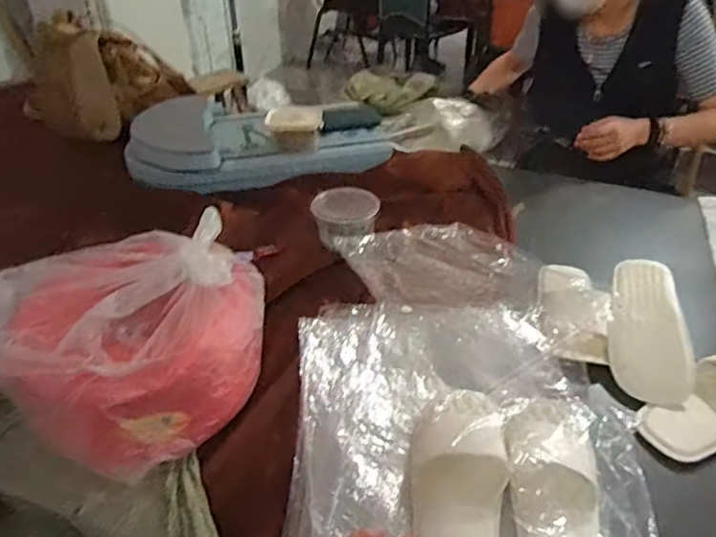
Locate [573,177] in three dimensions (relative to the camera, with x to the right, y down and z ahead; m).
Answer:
(0.545, -0.229, 1.440)

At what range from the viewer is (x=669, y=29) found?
1.218m

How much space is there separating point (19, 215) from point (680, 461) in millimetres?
1310

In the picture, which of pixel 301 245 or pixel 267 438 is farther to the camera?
pixel 301 245

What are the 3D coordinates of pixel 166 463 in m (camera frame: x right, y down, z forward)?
(-0.205, 0.210, 0.640)

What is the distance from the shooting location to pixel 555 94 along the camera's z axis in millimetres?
1414

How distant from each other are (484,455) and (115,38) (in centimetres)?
109.2

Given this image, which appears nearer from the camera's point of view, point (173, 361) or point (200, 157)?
point (173, 361)

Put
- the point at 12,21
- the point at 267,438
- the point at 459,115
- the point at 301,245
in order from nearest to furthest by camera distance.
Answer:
the point at 267,438 → the point at 301,245 → the point at 459,115 → the point at 12,21

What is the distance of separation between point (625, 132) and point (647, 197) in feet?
0.533

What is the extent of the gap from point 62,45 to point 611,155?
116.9 cm

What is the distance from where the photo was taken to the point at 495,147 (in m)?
1.484

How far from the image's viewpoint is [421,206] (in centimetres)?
109.7

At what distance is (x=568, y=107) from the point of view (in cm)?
141.0

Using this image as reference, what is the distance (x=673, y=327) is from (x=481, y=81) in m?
1.050

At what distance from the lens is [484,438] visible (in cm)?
62.4

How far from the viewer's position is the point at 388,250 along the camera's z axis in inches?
36.79

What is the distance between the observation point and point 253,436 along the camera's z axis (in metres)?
0.680

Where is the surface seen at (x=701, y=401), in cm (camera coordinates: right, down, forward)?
(41.9, 16.2, 68.8)

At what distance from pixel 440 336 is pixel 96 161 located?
93.4 cm

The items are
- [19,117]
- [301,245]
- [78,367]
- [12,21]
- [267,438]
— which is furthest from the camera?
[12,21]

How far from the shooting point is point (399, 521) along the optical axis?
585mm

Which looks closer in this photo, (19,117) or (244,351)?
(244,351)
